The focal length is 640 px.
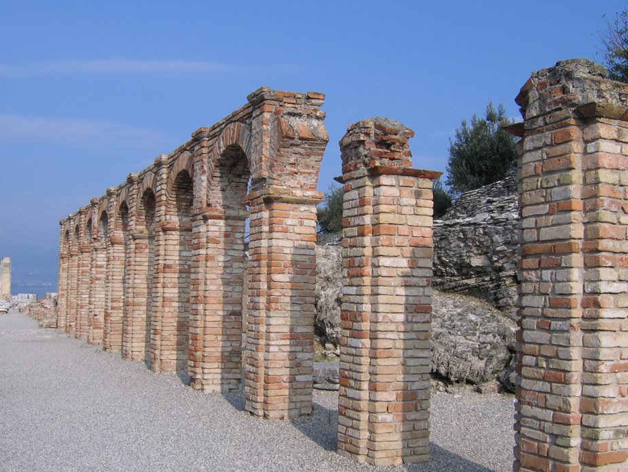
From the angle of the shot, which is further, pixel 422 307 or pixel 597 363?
pixel 422 307

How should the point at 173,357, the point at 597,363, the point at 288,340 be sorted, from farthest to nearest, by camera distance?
the point at 173,357 → the point at 288,340 → the point at 597,363

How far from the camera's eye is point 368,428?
6.62m

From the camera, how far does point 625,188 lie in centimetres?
455

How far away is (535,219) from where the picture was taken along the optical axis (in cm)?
475

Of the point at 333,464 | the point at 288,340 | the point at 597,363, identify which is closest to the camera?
the point at 597,363

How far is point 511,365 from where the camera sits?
1082 centimetres

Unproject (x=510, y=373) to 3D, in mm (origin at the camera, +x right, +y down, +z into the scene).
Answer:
(3233, 2264, 10641)

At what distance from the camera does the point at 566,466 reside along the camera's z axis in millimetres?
4380

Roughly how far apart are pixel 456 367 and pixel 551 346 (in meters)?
6.26

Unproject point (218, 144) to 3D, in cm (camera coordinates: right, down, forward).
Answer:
(-171, -163, 1144)

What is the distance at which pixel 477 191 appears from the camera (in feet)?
57.3

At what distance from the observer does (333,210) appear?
102ft

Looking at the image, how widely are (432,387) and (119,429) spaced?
16.7 feet

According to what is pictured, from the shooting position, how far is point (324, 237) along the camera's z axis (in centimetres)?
2340

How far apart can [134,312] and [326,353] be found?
582 cm

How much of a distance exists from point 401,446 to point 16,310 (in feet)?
132

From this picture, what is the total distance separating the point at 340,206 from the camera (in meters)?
30.8

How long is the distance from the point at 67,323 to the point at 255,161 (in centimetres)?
1974

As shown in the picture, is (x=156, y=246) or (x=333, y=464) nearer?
(x=333, y=464)

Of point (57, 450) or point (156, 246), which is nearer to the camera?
point (57, 450)

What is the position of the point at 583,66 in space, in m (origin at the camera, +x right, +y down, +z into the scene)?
(1.92, -1.20, 4.59)

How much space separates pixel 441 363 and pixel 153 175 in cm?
874
